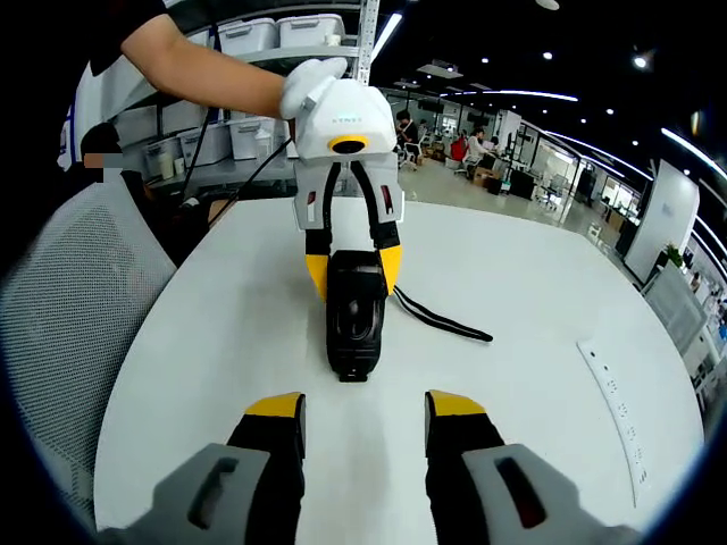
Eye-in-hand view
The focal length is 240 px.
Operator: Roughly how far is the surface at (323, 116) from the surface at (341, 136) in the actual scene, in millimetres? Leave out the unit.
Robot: 19
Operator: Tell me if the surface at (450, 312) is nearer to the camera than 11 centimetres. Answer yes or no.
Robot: No
